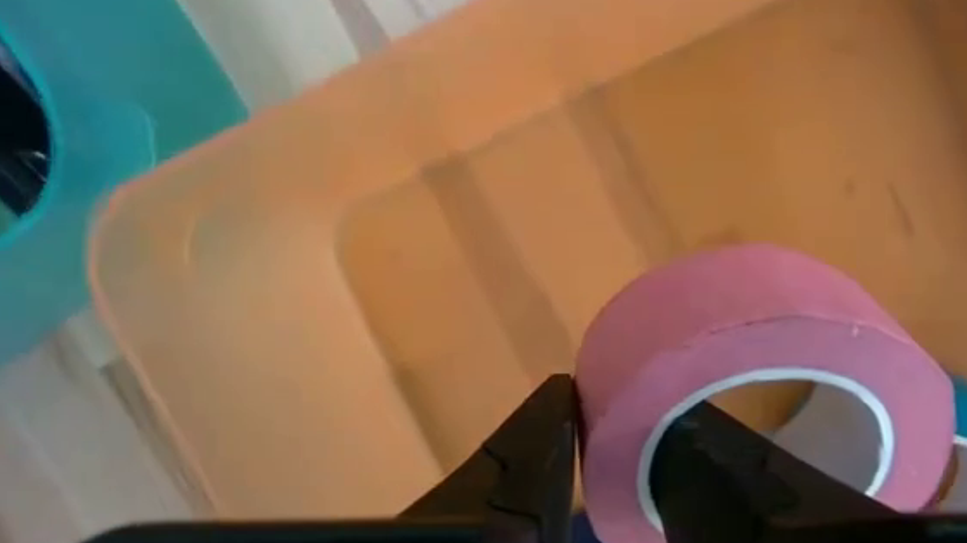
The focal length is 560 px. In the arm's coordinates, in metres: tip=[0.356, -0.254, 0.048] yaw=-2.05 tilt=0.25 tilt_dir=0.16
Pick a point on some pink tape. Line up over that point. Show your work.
Pink tape: at (758, 362)
Going straight down, the gripper lands at: (613, 395)
Offset right in the image ≈ 0.023 m
Offset up in the image ≈ 0.013 m
Image right, in the arm's axes = (cos(yaw), sin(yaw)) = (cos(-2.05), sin(-2.05)) = (-0.461, -0.887)
Image up, in the arm's axes = (-sin(yaw), cos(yaw)) = (0.887, -0.461)
Move = offset right × image right + offset up × image up = 0.023 × (-0.461, -0.887) + 0.013 × (0.887, -0.461) = (0.001, -0.026) m
Target = tip + move = (0.356, -0.254) + (0.001, -0.026) = (0.357, -0.280) m
Distance to move = √(0.001² + (-0.026)²) = 0.026 m
Lined up before moving (within 0.02 m)? 0.026 ≥ 0.02, so no
